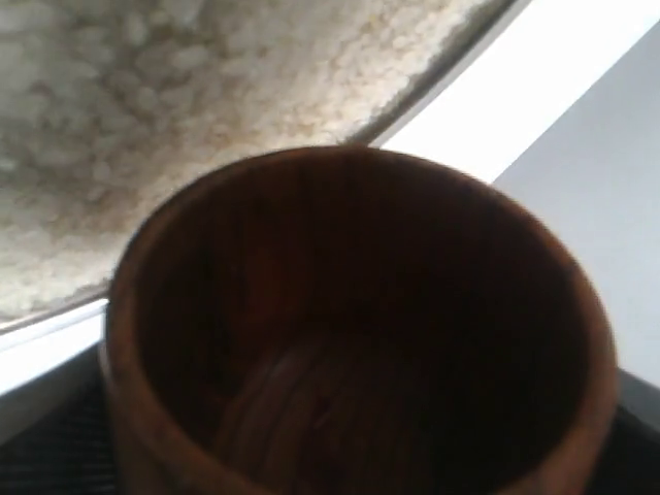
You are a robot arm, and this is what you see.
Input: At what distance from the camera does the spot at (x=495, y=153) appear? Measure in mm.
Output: Depth: 353 mm.
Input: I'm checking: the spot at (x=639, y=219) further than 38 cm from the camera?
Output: yes
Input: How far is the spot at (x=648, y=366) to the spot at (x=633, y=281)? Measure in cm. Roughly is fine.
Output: The distance is about 8 cm.
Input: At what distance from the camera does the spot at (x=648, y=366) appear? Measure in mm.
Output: The spot at (x=648, y=366) sits about 492 mm away.
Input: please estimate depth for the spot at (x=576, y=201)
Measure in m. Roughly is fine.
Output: Its depth is about 0.52 m.
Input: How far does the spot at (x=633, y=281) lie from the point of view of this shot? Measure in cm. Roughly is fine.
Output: Estimated at 49 cm.
